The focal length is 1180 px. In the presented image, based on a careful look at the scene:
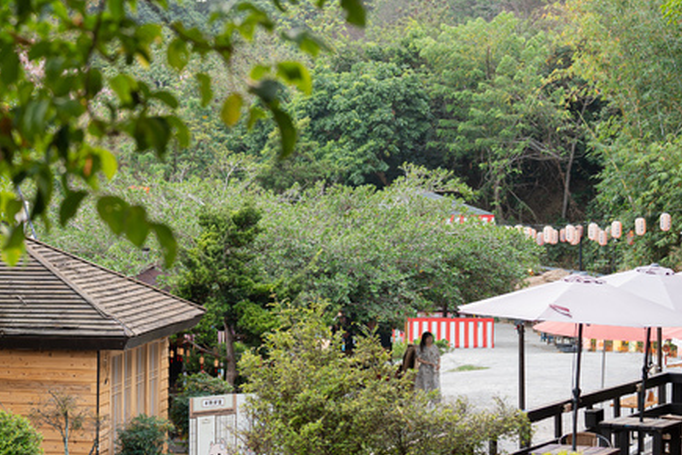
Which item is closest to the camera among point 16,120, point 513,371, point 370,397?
point 16,120

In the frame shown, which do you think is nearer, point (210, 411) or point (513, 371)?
point (210, 411)

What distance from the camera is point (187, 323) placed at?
1663 centimetres

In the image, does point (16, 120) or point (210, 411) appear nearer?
point (16, 120)

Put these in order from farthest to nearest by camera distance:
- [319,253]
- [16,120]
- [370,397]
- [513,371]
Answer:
[513,371] → [319,253] → [370,397] → [16,120]

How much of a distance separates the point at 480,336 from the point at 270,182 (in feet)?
36.0

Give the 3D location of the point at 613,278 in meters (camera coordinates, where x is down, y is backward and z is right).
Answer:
(0.58, -13.70, 3.03)

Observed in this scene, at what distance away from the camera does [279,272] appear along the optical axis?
2131 cm

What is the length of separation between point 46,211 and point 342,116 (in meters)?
40.9

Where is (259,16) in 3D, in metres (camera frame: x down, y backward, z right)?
(-0.44, -2.47, -0.17)

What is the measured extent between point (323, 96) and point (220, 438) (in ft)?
92.5

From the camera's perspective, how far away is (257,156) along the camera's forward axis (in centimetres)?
3790

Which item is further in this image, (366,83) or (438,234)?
(366,83)

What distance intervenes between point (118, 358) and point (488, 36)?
35.7m

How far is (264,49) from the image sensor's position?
39.9m

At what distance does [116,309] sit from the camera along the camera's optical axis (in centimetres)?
1469

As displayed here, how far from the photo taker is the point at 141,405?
16.4 meters

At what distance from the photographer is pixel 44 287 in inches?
571

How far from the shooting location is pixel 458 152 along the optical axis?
4602 centimetres

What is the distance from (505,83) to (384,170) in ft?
21.1

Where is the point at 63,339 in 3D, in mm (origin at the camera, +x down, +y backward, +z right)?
(1343, -13814, -3323)

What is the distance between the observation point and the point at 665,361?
92.2ft

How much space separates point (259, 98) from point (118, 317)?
12323mm
